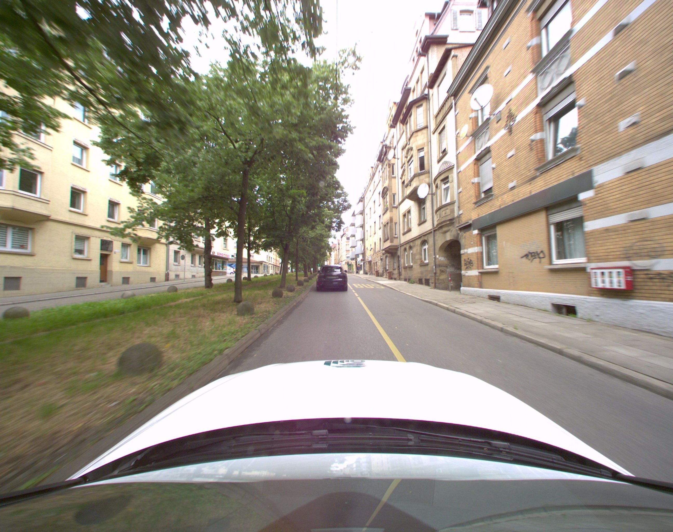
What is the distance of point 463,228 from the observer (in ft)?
43.0

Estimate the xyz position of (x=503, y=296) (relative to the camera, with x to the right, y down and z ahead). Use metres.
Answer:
(6.34, 1.23, 9.85)

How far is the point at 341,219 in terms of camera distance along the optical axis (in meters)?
32.2

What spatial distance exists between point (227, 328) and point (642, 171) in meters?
9.49

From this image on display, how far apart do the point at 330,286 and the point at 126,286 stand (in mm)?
18410

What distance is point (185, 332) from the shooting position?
208 inches

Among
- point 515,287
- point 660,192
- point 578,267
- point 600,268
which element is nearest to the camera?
point 660,192

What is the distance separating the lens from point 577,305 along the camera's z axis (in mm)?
6836

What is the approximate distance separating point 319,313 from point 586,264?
7551 millimetres

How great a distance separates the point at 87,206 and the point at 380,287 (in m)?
22.7

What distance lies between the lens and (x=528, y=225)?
874 centimetres

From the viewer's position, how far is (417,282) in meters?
19.9

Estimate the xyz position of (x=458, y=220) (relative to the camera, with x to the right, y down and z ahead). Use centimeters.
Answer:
(634, -233, 1361)

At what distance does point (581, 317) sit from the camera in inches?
264

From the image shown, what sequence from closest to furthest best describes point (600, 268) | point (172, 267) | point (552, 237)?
point (600, 268)
point (552, 237)
point (172, 267)

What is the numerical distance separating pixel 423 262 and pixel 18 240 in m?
25.7

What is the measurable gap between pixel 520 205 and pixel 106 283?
1108 inches

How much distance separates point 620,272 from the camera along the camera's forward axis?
5.69 metres

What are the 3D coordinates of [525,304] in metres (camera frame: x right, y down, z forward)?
(6.38, 1.35, 8.69)

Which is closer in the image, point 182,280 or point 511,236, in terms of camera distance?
point 511,236

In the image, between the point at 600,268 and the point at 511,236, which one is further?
the point at 511,236

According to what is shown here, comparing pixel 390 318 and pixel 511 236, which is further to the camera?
pixel 511 236

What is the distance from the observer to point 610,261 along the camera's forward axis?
6051mm
